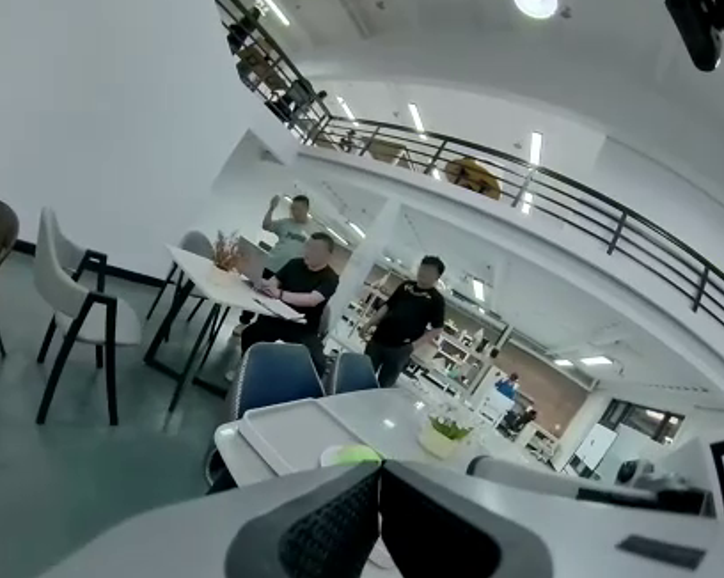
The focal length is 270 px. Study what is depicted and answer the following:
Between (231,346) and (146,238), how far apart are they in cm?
140.0

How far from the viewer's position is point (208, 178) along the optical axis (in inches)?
103.03

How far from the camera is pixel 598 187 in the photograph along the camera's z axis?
2734mm

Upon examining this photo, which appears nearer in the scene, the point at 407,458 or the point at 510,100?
the point at 407,458

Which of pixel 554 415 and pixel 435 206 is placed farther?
pixel 554 415

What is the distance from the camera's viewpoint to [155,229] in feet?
7.77

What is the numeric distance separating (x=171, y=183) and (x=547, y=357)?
22.480 feet

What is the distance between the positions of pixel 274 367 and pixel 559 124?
15.853 feet

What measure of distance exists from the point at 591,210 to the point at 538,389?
4.10 m

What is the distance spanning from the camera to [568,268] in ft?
8.05

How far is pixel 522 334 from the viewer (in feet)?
17.48

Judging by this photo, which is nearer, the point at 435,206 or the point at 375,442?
the point at 375,442

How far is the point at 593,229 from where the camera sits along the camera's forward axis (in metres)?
2.56

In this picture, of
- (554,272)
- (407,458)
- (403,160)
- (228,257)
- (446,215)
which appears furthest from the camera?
(403,160)

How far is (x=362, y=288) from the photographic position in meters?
3.81

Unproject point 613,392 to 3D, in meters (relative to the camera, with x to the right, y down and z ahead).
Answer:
(5.456, 2.047, 4.125)

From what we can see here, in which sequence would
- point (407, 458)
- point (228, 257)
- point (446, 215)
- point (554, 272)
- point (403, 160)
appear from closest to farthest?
point (407, 458) → point (228, 257) → point (554, 272) → point (446, 215) → point (403, 160)

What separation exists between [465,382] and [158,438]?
3016 mm

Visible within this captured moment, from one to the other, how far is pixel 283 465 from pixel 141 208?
111.13 inches

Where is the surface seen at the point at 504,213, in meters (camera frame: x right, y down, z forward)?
(1.603, -0.903, 2.824)

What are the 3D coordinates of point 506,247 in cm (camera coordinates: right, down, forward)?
(162.8, -51.5, 282.8)

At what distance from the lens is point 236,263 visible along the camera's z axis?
52.76 inches

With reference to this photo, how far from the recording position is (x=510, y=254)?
2.92 metres
